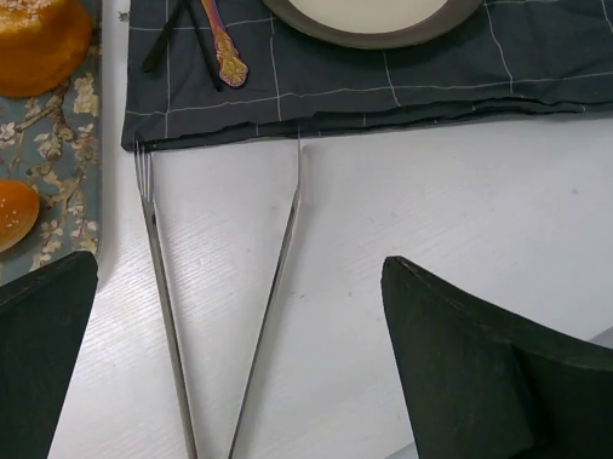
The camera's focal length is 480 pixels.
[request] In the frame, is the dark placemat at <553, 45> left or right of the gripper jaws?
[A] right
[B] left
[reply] A
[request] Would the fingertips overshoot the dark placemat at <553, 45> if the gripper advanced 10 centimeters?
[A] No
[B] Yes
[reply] A
